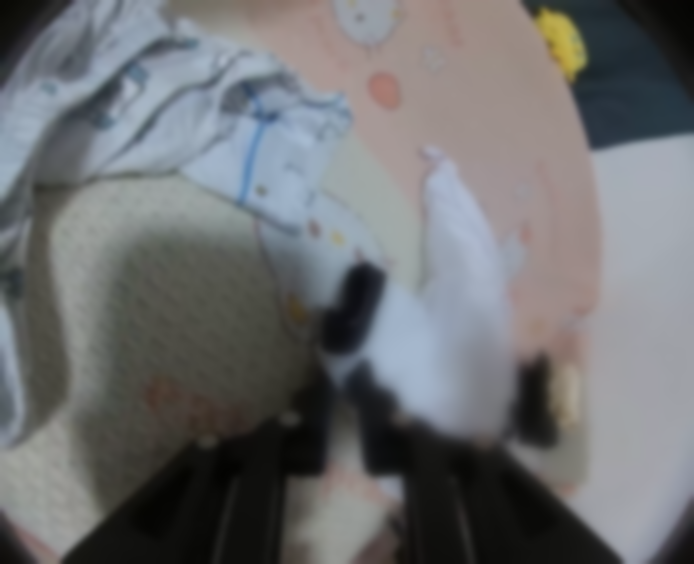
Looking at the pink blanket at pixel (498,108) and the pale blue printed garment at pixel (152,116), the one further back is the pink blanket.
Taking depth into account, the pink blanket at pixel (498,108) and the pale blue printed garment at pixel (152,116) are 53 cm apart.
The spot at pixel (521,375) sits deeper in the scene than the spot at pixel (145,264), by 49 cm.
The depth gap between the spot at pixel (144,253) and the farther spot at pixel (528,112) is 26 cm.
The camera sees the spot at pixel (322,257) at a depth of 14 cm.
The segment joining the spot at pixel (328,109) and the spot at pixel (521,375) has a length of 72 cm.
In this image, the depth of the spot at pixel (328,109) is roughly 19 cm.
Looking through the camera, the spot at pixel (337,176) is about 18 cm away.
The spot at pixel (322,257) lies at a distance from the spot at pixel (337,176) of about 8 cm.
